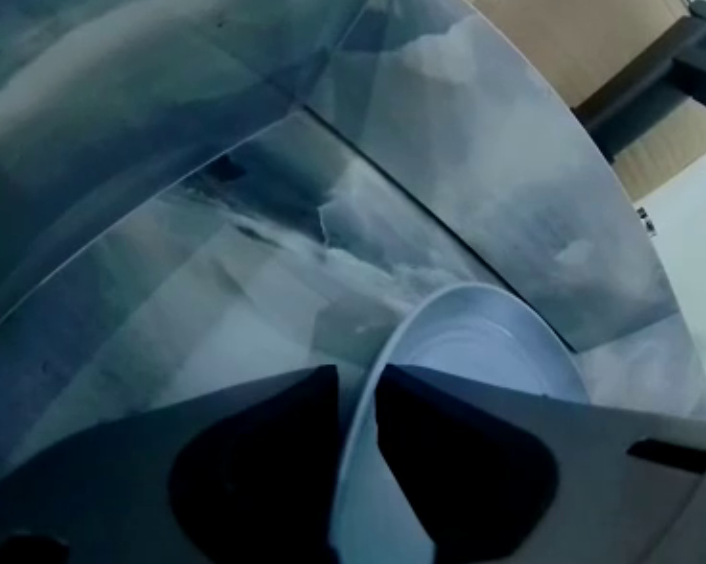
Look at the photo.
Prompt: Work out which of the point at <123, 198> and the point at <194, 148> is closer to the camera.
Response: the point at <123, 198>

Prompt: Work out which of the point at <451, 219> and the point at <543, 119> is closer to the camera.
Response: the point at <543, 119>

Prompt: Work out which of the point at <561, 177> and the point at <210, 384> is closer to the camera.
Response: the point at <210, 384>

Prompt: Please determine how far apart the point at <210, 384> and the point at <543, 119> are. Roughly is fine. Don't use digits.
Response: twenty-two centimetres

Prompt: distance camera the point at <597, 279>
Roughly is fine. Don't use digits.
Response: twenty-two centimetres

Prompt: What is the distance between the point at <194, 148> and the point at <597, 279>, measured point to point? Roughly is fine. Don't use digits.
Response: thirty-one centimetres

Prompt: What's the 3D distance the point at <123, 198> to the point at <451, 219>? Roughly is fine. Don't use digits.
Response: twenty-one centimetres

